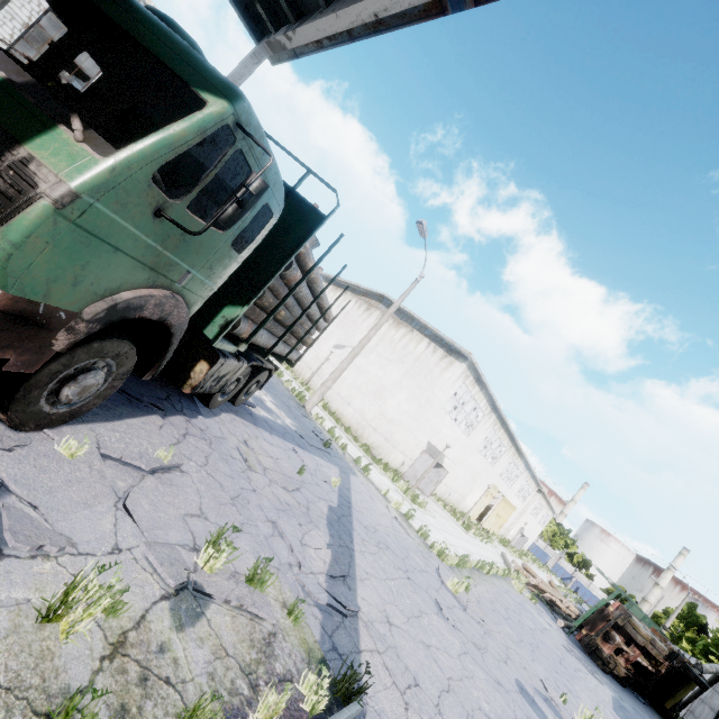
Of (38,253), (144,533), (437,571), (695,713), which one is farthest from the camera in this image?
(695,713)

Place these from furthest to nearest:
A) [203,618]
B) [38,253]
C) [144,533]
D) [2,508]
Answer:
[144,533] > [203,618] > [2,508] > [38,253]

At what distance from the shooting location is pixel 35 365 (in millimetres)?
2949

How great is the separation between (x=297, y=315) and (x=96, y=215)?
5.56 metres

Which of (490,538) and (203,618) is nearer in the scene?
(203,618)

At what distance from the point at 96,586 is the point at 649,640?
78.7 ft

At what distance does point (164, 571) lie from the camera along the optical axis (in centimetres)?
322

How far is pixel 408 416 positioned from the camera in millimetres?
20844

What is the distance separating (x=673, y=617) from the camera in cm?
3600

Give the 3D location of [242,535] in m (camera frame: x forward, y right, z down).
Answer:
(4.75, -1.55, 2.32)

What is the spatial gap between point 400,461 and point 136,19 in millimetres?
21117

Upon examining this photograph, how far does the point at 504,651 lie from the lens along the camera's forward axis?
8.70 metres

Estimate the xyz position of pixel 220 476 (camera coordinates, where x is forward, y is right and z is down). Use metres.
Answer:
(5.68, -2.19, 1.85)

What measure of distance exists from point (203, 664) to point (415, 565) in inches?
294

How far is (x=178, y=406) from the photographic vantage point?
6785 millimetres

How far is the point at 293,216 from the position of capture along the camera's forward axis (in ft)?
16.8

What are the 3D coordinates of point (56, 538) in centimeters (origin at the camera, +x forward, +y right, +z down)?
(282, -238, 141)

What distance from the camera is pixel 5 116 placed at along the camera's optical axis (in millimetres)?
2238

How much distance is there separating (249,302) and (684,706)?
3457 cm

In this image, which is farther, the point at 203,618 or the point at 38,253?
the point at 203,618

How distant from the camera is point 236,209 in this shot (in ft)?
9.84

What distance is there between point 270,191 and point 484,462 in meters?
30.0

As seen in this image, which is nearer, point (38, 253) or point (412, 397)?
point (38, 253)
